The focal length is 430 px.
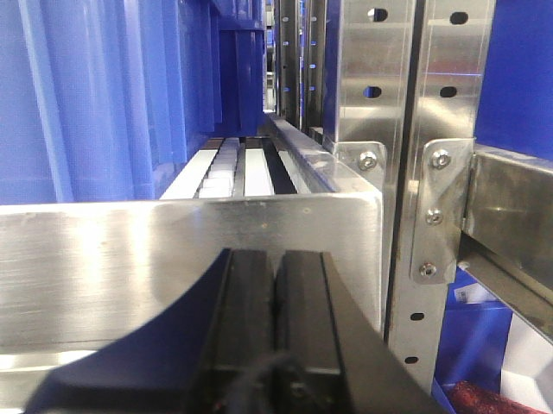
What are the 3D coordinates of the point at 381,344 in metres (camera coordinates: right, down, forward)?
(0.021, 0.028, 0.077)

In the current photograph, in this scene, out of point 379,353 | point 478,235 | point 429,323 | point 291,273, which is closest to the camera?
point 379,353

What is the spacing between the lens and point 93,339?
181mm

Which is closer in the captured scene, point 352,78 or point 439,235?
point 352,78

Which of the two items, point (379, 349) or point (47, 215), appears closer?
point (379, 349)

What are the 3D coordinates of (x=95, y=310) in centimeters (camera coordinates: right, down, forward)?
(-7.1, 5.1, 17.9)

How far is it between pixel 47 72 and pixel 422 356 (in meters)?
0.36

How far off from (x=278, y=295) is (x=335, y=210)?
74mm

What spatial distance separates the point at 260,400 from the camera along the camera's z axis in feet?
0.21

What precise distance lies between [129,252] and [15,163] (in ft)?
0.23

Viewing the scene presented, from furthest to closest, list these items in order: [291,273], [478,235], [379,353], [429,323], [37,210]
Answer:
[429,323], [478,235], [37,210], [291,273], [379,353]

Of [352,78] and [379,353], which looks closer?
[379,353]

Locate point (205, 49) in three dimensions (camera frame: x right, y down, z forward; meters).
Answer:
(-0.064, -0.146, 0.449)

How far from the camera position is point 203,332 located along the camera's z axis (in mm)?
73

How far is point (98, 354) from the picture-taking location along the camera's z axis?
0.219 ft

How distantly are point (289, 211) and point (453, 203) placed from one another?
21.8 centimetres

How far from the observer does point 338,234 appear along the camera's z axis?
0.17m

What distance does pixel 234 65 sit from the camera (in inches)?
24.61

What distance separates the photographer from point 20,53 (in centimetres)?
17.1

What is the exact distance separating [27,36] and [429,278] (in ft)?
1.05

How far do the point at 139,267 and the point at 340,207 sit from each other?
0.08 meters

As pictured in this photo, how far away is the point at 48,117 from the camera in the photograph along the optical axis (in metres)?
0.18

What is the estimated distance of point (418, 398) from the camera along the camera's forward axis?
0.06 meters
